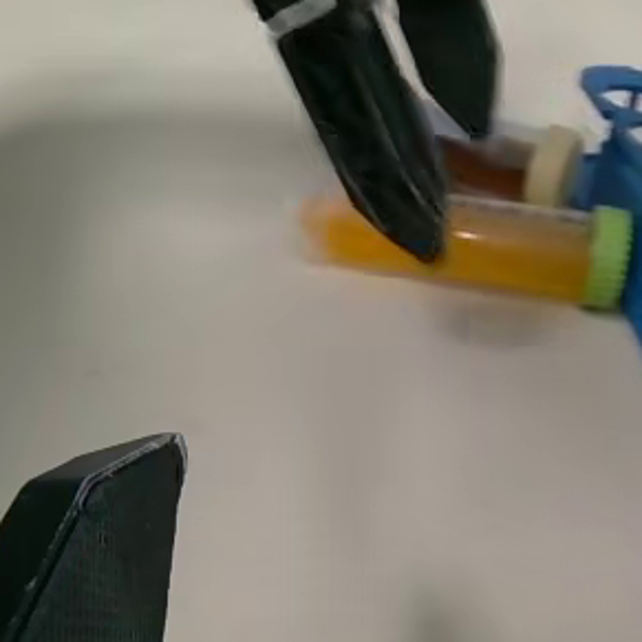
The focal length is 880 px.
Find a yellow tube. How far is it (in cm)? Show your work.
Location: (563, 254)
Edges: (308, 233), (624, 260)
Apparent size = √((624 − 308)² + (260 − 233)²) = 317 px
Actual size ≈ 10.5 cm
Distance = focal length × actual size ÷ apparent size = 880 × 10.5 ÷ 317 = 29.1 cm
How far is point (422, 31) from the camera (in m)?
0.276
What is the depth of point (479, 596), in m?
0.203
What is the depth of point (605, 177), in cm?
31.9
